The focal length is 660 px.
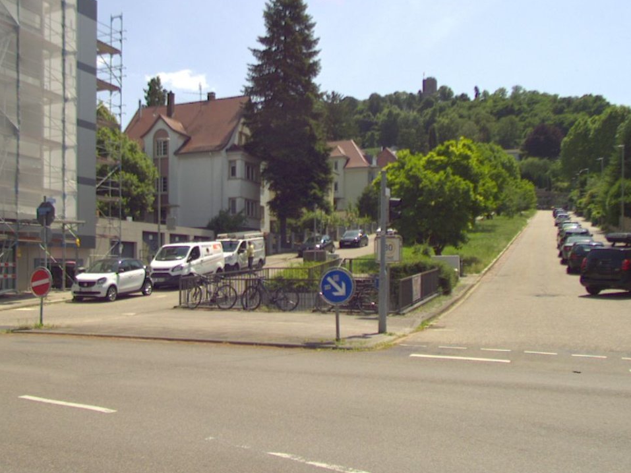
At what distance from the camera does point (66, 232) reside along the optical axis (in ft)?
87.9

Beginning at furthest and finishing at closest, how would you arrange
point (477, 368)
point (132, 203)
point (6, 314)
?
1. point (132, 203)
2. point (6, 314)
3. point (477, 368)

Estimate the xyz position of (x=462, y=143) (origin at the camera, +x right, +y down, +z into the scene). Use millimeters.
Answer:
(7675, -4783, 36415)

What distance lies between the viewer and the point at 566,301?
22.3 meters

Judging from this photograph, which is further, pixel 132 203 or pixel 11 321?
pixel 132 203

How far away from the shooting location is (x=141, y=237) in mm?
38545

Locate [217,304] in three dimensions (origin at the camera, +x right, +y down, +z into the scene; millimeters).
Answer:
(-2856, 1894, 18712)

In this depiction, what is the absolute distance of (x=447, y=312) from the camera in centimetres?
2020

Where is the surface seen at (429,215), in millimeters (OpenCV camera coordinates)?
(5419, -981, 32917)

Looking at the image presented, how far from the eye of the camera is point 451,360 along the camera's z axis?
1026 centimetres

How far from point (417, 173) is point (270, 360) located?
2529cm

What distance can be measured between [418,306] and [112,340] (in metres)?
9.84

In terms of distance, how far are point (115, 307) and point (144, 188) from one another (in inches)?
1045

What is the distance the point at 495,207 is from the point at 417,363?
28.6 meters

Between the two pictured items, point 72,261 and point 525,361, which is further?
point 72,261

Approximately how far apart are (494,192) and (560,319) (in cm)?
1918

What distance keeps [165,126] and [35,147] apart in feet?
94.8

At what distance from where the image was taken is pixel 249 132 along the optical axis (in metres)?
55.1

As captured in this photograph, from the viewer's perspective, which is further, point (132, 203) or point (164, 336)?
point (132, 203)

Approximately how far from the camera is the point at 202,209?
5307 cm

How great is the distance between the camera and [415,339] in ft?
44.2

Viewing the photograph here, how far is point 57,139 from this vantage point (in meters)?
26.7

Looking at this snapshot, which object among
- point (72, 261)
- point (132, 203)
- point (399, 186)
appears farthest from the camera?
point (132, 203)
